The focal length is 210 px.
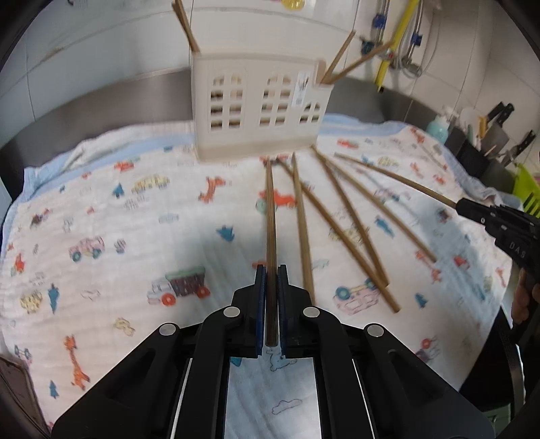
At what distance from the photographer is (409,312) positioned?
153mm

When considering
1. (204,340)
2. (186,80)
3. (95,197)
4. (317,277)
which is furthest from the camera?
(186,80)

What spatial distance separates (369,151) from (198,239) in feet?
1.11

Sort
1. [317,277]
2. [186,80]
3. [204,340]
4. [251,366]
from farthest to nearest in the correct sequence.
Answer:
[186,80], [317,277], [251,366], [204,340]

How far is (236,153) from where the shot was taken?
26.6 centimetres

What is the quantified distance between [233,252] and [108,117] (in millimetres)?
312

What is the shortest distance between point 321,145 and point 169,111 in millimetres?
266

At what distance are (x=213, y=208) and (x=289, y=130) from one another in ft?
0.51

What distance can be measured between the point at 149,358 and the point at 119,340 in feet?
0.36

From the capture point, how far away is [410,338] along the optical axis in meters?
0.13

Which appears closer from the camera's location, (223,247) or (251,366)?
(251,366)

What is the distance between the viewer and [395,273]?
18.1 centimetres

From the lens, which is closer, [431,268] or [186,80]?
[431,268]

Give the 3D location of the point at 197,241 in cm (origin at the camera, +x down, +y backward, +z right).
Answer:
(2.1, -18.0, -6.8)

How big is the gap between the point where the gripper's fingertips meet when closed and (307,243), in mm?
70

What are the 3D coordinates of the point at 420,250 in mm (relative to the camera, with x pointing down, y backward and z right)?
(39, -206, 181)

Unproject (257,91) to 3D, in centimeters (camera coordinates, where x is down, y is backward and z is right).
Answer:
(-14.7, -20.8, -1.8)

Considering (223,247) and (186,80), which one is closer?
(223,247)

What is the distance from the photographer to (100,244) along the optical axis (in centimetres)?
15.7

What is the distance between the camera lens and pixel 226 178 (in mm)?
243

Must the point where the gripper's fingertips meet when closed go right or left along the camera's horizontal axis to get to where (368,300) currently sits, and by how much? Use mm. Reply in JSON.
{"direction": "right", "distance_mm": 85}

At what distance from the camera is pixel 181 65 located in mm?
254

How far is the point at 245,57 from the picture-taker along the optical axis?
0.556 feet

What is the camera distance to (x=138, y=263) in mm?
154

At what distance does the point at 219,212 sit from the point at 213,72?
151 millimetres

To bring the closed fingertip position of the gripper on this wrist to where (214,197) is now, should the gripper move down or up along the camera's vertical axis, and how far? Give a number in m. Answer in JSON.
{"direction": "up", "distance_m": 0.057}

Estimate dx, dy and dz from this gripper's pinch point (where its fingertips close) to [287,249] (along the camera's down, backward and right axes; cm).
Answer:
(-0.6, -5.7, 1.4)
